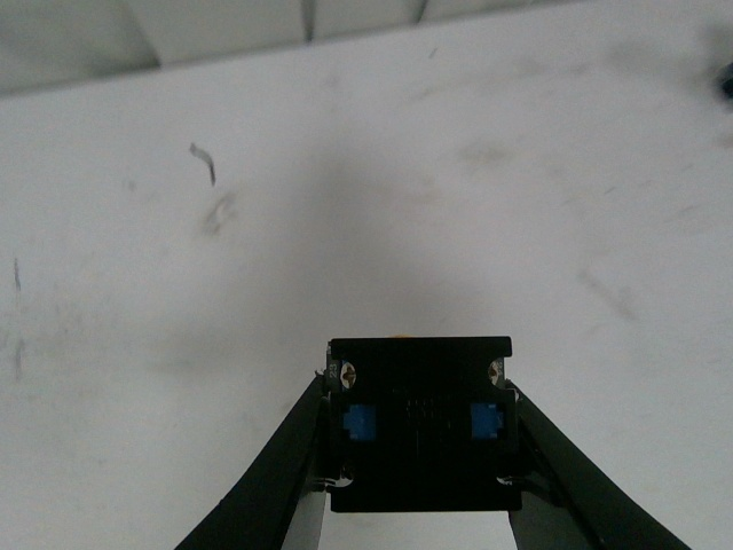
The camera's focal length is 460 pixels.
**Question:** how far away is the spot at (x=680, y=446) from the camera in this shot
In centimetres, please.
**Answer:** 23.9 centimetres from the camera.

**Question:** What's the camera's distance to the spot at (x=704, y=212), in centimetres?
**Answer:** Roughly 29.3 centimetres from the viewpoint.

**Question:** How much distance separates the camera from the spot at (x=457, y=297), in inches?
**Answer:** The depth is 10.5 inches.

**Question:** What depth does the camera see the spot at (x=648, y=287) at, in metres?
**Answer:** The spot at (x=648, y=287) sits about 0.272 metres away.

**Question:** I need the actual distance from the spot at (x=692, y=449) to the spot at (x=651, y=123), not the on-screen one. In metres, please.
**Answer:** approx 0.218 metres

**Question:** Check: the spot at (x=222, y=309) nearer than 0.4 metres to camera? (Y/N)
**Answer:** Y

